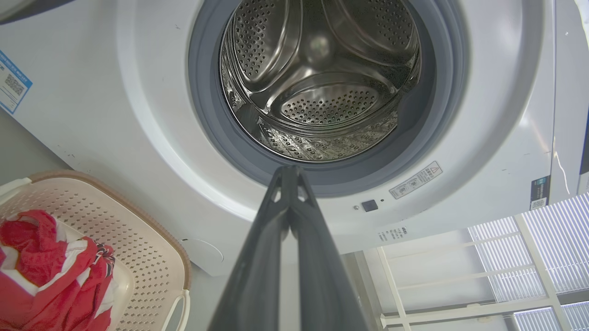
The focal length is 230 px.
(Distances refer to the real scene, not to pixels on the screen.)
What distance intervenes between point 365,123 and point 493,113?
0.46 metres

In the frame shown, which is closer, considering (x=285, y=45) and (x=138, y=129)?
(x=138, y=129)

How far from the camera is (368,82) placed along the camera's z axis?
0.65 meters

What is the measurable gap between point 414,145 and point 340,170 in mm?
129

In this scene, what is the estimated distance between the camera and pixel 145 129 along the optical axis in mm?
340

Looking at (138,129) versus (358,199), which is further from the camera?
(358,199)

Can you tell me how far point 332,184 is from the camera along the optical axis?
0.38 metres

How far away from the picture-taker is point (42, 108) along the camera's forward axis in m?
0.34

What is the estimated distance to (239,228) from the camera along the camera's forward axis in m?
0.45

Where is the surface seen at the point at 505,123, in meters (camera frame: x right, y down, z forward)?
(0.264, -0.046, 0.270)

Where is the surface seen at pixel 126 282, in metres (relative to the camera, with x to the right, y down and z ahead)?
(-0.334, 0.246, 0.445)

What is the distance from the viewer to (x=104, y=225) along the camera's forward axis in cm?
39.2

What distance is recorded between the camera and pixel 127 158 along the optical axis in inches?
14.91

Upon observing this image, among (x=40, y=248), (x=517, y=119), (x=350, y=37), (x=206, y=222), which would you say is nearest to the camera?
(x=517, y=119)

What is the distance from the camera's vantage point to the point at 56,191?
33.0cm

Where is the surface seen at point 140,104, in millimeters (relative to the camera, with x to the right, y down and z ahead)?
(-220, -82, 325)

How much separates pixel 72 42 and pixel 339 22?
53.3cm

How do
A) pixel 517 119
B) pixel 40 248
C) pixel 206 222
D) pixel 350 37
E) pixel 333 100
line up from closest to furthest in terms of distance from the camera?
pixel 517 119, pixel 40 248, pixel 206 222, pixel 350 37, pixel 333 100

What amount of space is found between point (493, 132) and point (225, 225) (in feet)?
1.49

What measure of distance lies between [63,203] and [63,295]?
151mm

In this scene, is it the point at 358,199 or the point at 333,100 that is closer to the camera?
the point at 358,199

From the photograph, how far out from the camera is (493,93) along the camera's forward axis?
0.856ft

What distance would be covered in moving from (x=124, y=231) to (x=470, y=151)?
57.5 cm
